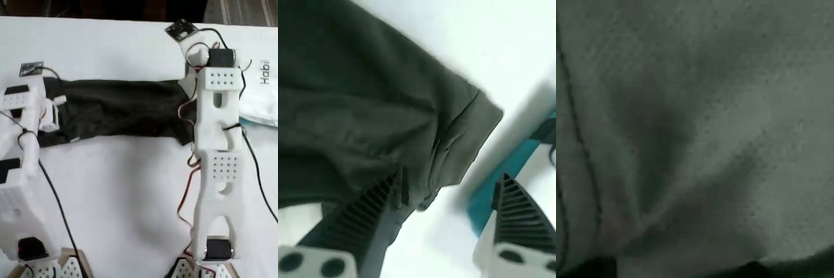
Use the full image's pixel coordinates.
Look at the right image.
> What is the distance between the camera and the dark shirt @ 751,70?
12cm from the camera.
